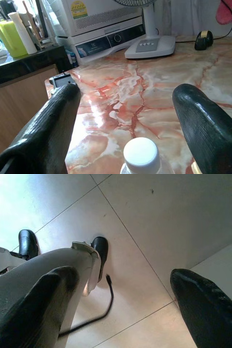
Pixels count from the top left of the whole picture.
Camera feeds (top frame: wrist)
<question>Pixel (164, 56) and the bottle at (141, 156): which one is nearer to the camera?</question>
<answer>The bottle at (141, 156)</answer>
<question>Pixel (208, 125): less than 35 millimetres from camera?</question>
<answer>Nope</answer>
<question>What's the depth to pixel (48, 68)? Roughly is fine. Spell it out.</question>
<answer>Nine hundred eighty-one millimetres</answer>
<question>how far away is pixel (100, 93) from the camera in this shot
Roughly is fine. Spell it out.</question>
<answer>Five hundred twelve millimetres</answer>
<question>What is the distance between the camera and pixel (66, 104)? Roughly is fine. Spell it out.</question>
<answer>Eighty millimetres</answer>
